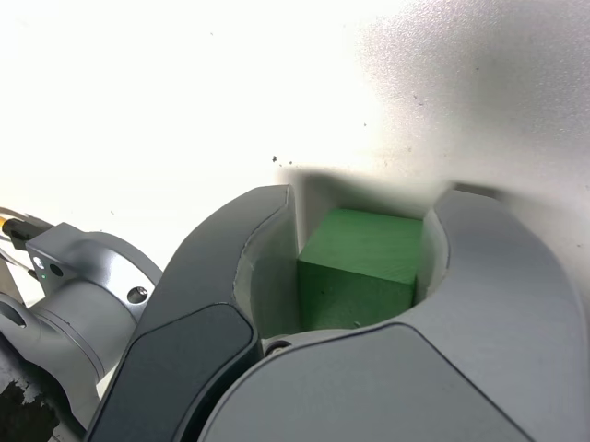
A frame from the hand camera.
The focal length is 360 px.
Prompt: Pixel (x=179, y=140) nearer to the lens than pixel (x=523, y=296)? Yes or no?
Response: no

Prompt: In this picture, how far from the camera is pixel (x=405, y=371)? (in mm)
Response: Looking through the camera, pixel (x=405, y=371) is about 55mm away.

Prompt: Which of pixel (x=413, y=135) and pixel (x=539, y=43) is the camera farther from?
Response: Between pixel (x=539, y=43) and pixel (x=413, y=135), the one that lies farther from the camera is pixel (x=413, y=135).

Prompt: Could you estimate how far pixel (x=447, y=180) is from the camera? (in mm)
Response: The range from the camera to pixel (x=447, y=180) is 131mm.

